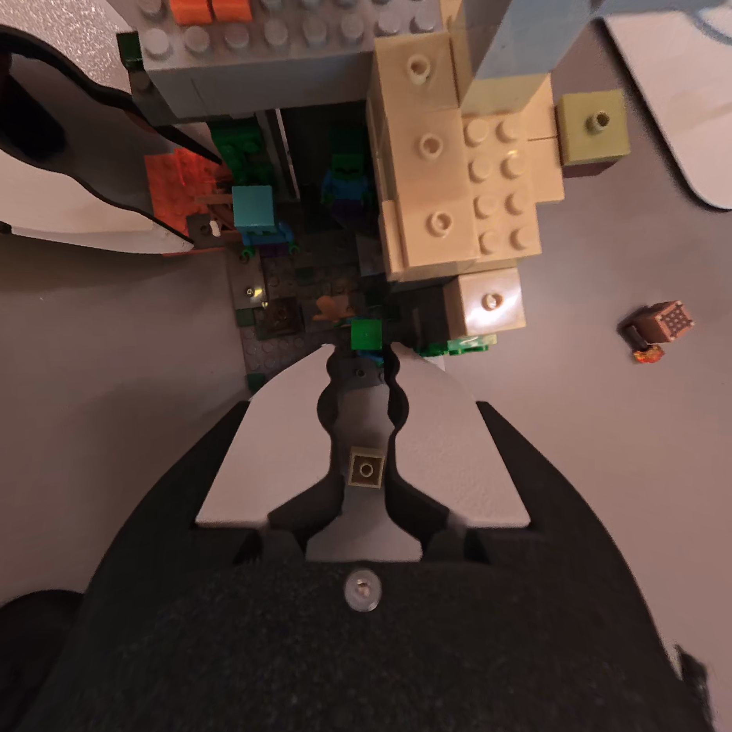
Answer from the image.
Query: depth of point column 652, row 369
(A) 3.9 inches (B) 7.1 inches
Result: (B) 7.1 inches
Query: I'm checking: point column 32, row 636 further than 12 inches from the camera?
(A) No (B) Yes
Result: (A) No
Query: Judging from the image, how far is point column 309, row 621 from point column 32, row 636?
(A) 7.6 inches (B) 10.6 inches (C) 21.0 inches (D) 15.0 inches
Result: (A) 7.6 inches
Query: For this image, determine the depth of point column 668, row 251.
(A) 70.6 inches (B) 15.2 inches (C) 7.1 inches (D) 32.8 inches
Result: (C) 7.1 inches
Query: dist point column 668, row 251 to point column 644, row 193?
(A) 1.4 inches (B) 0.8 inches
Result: (A) 1.4 inches
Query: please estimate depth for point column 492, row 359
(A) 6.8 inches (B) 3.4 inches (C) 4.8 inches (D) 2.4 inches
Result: (A) 6.8 inches
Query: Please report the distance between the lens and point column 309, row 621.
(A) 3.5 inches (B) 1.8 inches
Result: (B) 1.8 inches
